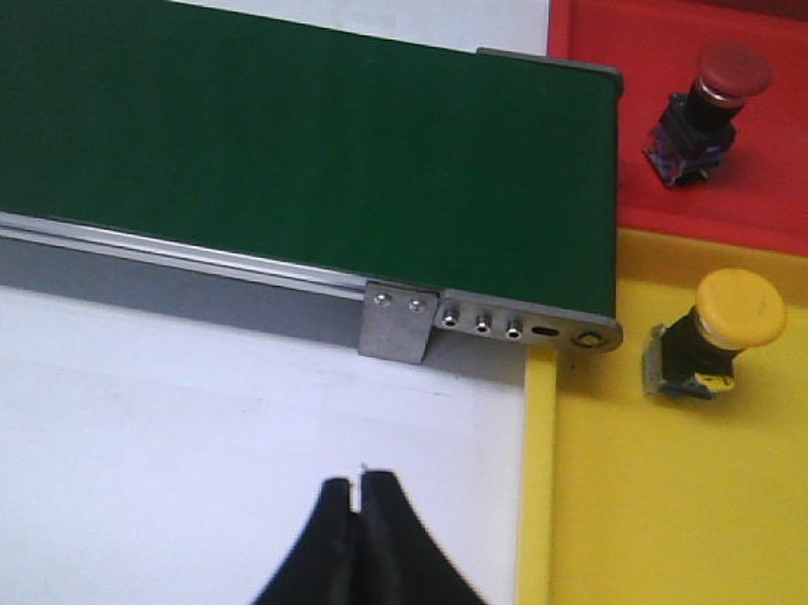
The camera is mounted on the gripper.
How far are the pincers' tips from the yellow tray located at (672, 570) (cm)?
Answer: 26.8 centimeters
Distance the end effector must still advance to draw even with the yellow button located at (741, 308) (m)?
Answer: 0.200 meters
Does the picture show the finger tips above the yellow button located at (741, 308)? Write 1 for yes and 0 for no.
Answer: 0
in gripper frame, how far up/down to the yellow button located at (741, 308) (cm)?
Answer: down by 2.8 centimeters
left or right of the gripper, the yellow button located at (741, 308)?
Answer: right
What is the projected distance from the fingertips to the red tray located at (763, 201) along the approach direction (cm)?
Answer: 34.0 centimeters
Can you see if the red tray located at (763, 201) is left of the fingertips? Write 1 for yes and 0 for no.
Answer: 0
